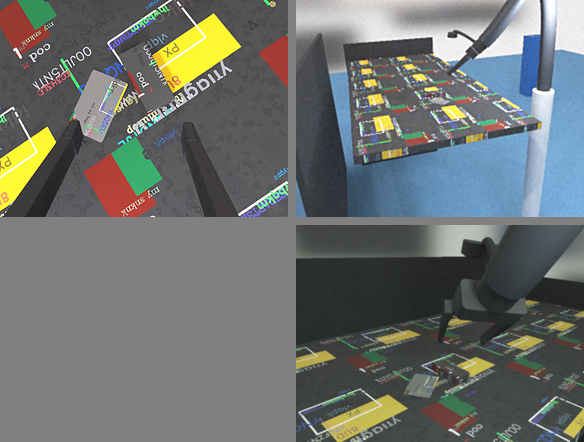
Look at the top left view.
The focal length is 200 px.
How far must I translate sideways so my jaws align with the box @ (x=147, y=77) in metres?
0.011 right
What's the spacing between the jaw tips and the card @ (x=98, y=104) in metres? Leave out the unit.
0.132
